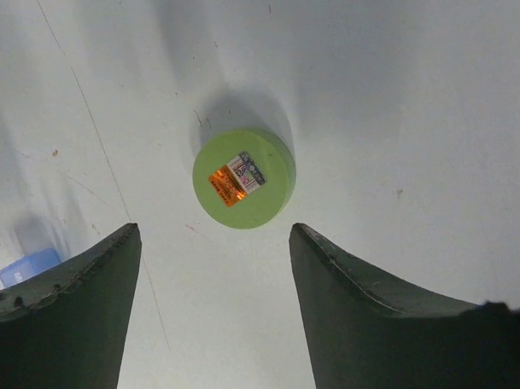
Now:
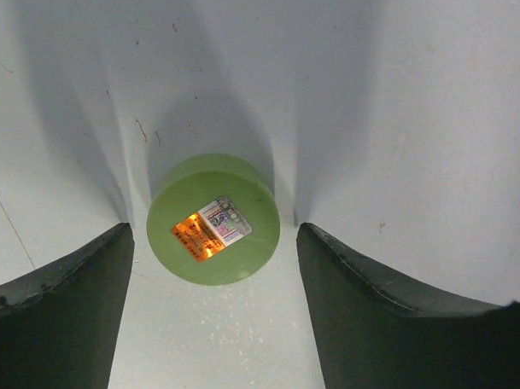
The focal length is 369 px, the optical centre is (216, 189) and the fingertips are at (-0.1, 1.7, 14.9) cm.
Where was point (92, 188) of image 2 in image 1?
[167, 161]
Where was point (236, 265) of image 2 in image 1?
[256, 211]
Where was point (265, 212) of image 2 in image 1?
[275, 166]
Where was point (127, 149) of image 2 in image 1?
[189, 131]
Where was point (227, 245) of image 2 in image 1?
[248, 193]
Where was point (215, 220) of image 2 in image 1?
[239, 171]
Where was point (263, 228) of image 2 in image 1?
[274, 180]
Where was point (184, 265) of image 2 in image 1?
[219, 209]
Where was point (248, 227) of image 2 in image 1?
[263, 178]
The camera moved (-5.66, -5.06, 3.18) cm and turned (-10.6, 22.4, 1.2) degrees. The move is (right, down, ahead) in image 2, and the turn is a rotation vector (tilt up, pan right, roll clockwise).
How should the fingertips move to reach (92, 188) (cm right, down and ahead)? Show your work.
Same point in image 1: (167, 161)
Lens distortion: small
Corrected for the turn = (167, 161) rotated by (10.6, -22.4, -1.2) degrees = (-4, 83)
Shift in y = 83 - 188 = -105 px
Pixels from centre = 83 - 189 = -106 px
Depth = (focal length * move down - pixels from centre * move ahead) / shift = (369 * (-5.06) - (-106) * 3.18) / (-105) = (-1867.14 - (-337.08)) / (-105) = -1530.06 / (-105) = 14.6 cm
Right of the camera = (x - centre x) * depth / focal length = (92 - 216) * 14.6 / 369 = -4.9 cm
Down from the camera = (y - centre y) * depth / focal length = (188 - 189) * 14.6 / 369 = 0.0 cm
From the fingertips = (right, down, depth) - fingertips = (-4.9, 0.0, 14.6) - (-0.1, 1.7, 14.9) = (-4.8, -1.7, -0.3) cm
Would closing now pinch that exact spot? maybe
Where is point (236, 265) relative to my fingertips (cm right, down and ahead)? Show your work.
Same point in image 1: (256, 211)
Lens distortion: small
Corrected for the turn = (256, 211) rotated by (10.6, -22.4, -1.2) degrees = (108, 142)
Shift in x = 108 - 236 = -128 px
Pixels from centre = 108 - 216 = -108 px
Depth = (focal length * move right - pixels from centre * move ahead) / shift = (369 * (-5.66) - (-108) * 3.18) / (-128) = (-2088.54 - (-343.44)) / (-128) = -1745.1 / (-128) = 13.6 cm
Right of the camera = (x - centre x) * depth / focal length = (236 - 216) * 13.6 / 369 = 0.7 cm
Down from the camera = (y - centre y) * depth / focal length = (265 - 189) * 13.6 / 369 = 2.8 cm
From the fingertips = (right, down, depth) - fingertips = (0.7, 2.8, 13.6) - (-0.1, 1.7, 14.9) = (0.8, 1.1, -1.3) cm
Would closing now pinch that exact spot? yes
